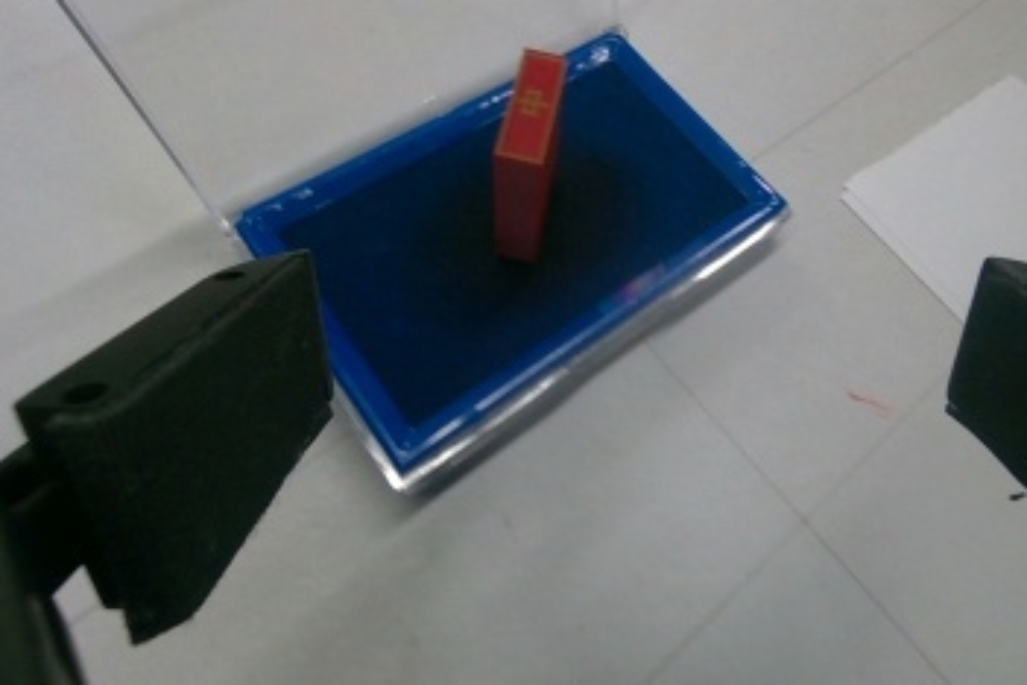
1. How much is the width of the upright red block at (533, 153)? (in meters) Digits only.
0.013
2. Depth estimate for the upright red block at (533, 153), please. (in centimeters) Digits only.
13.7
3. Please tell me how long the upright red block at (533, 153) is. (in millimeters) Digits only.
50
